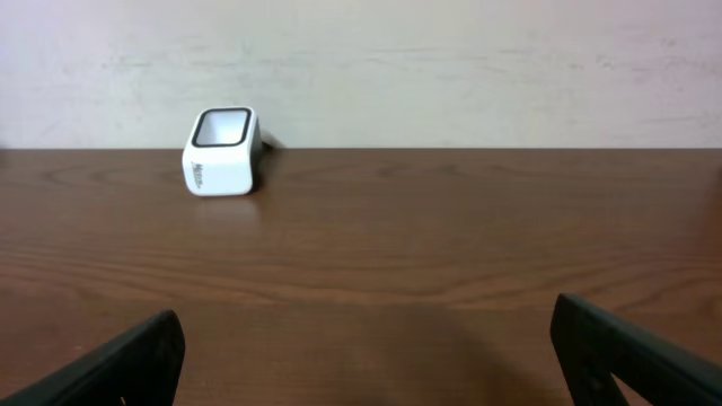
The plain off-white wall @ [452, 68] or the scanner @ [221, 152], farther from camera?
the plain off-white wall
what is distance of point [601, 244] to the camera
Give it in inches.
approx. 15.2 inches
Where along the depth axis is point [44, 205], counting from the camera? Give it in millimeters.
approx. 477 millimeters
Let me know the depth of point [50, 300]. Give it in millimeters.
approx. 332 millimeters
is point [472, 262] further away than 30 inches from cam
no
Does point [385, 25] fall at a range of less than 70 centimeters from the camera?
yes
